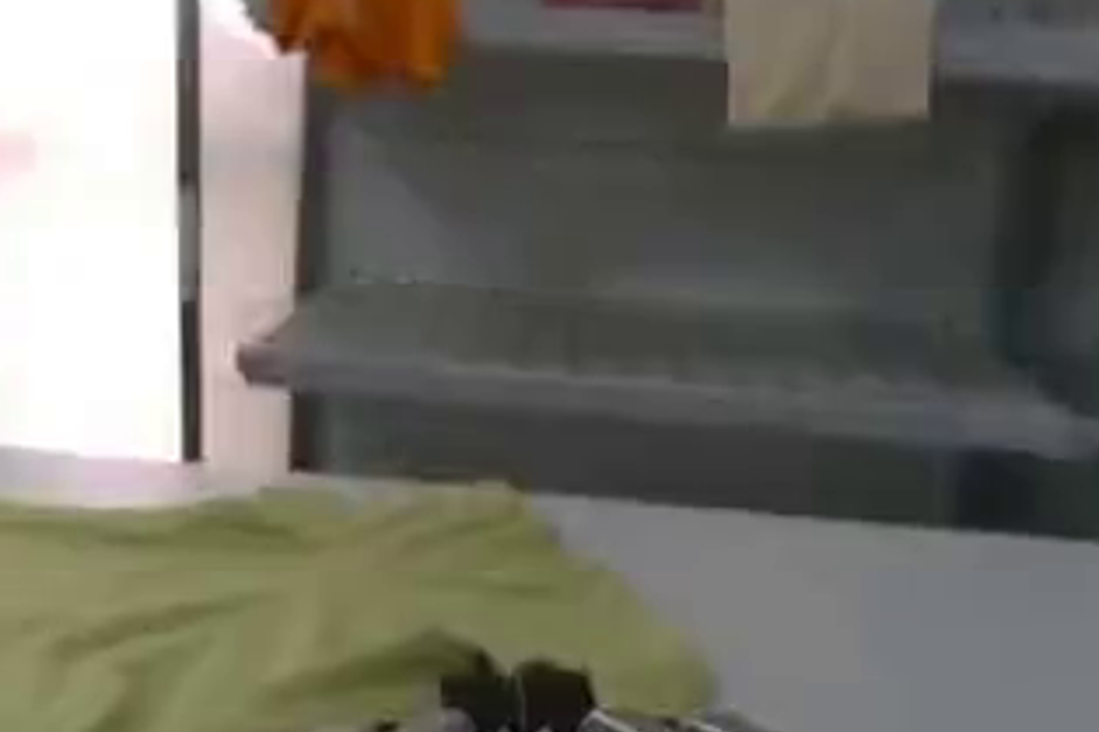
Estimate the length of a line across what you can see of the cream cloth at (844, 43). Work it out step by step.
Real size: about 19.1 cm
Edges: (726, 43), (932, 43)
Size in the image = 932 - 726 = 206 px
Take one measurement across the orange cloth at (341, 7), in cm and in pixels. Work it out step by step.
Real size: about 17.8 cm
Edges: (274, 7), (456, 7)
Size in the image = 456 - 274 = 182 px
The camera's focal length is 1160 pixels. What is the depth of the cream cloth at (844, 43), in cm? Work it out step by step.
Depth = focal length * real size / size in the image = 1160 * 19.1 / 206 = 107.6 cm
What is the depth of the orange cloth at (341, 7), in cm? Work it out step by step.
Depth = focal length * real size / size in the image = 1160 * 17.8 / 182 = 113.5 cm
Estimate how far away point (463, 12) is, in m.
1.132
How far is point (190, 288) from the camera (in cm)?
111.3
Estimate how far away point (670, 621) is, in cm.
53.5
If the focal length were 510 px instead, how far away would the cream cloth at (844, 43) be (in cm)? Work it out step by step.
Depth = focal length * real size / size in the image = 510 * 19.1 / 206 = 47.3 cm
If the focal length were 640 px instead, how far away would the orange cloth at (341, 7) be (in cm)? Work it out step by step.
Depth = focal length * real size / size in the image = 640 * 17.8 / 182 = 62.6 cm
